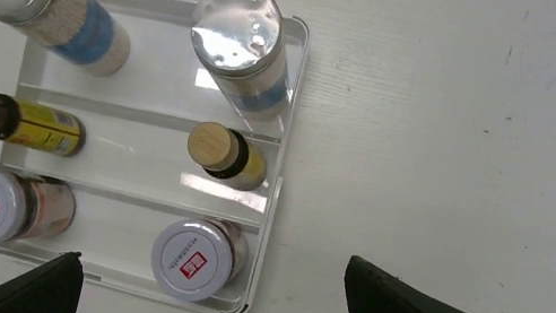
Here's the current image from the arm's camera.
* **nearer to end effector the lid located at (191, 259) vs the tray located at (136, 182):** lid
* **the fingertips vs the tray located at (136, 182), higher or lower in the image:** lower
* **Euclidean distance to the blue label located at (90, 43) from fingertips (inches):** 12
